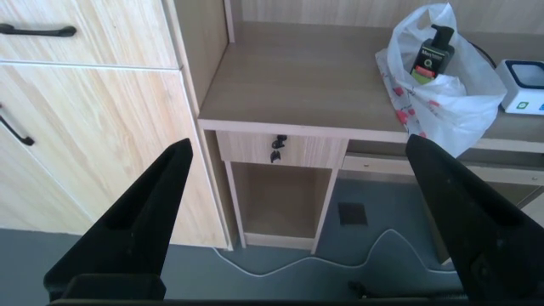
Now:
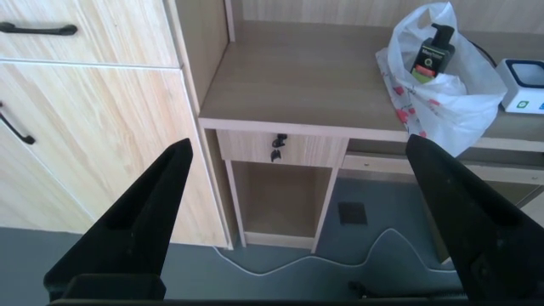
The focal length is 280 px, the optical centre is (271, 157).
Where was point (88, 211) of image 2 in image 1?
[88, 212]
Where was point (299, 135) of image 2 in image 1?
[299, 136]
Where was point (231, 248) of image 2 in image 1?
[231, 249]
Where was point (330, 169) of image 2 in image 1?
[330, 170]
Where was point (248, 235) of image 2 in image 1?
[248, 236]
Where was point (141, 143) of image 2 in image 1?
[140, 144]
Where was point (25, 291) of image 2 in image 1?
[24, 293]
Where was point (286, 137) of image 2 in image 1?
[285, 138]
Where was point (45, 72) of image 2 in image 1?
[44, 74]
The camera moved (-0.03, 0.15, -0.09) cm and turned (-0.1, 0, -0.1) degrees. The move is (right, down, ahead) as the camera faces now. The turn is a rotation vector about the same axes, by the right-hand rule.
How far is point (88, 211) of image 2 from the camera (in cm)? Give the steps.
Match in image 1: (88, 212)
Lens distortion: small
With the camera's turn undone = (88, 212) rotated by (0.1, 0, 0.1) degrees = (88, 211)
Disparity in x = 88 - 88 = 0 px, too small to triangulate
Depth by eye: about 87.6 cm
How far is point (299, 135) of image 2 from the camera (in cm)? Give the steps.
Match in image 1: (299, 136)
Lens distortion: small
With the camera's turn undone = (299, 136) rotated by (0.1, 0, 0.1) degrees = (299, 136)
Disparity in y = 136 - 135 = 1 px, too small to triangulate
Depth by eye: about 59.6 cm
